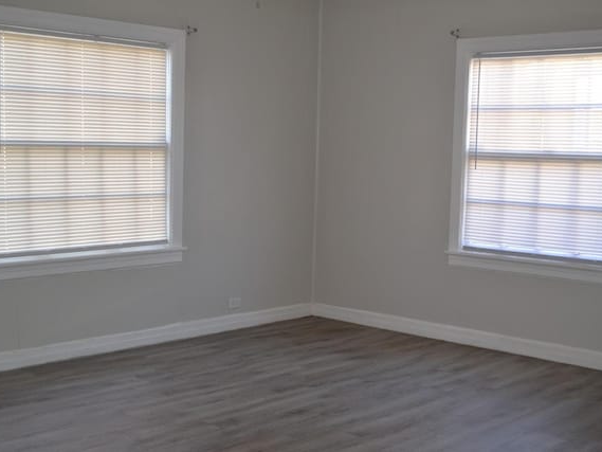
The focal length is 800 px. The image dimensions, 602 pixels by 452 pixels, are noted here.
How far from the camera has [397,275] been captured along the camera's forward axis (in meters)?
6.31

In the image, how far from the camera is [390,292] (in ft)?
20.8

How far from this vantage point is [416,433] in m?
4.11

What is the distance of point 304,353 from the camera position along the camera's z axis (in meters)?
5.63

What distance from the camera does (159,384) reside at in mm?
4803

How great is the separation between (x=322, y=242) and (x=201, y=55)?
190 cm

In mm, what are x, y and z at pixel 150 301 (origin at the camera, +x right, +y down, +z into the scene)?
(-1083, 542, 5734)

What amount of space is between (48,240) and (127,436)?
1.72 m

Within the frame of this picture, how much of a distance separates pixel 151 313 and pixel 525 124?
9.76 ft

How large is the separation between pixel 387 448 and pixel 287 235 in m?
2.92

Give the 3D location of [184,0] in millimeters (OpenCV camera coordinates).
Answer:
(-830, -1606, 5671)

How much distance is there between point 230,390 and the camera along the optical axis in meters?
4.74

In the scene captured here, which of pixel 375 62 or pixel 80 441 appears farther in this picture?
pixel 375 62

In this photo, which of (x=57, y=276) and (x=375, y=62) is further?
(x=375, y=62)

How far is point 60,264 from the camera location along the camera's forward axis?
5.19 meters

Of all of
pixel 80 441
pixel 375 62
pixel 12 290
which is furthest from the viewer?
pixel 375 62

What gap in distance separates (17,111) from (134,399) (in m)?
1.93

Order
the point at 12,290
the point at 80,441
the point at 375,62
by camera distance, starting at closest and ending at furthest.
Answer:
the point at 80,441 → the point at 12,290 → the point at 375,62

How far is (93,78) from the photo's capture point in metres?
5.27

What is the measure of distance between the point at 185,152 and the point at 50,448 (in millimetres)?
2596

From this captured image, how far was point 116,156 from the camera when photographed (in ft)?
17.9

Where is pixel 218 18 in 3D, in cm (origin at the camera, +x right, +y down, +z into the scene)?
(-61, -153, 589)

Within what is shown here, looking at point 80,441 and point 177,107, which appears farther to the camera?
point 177,107
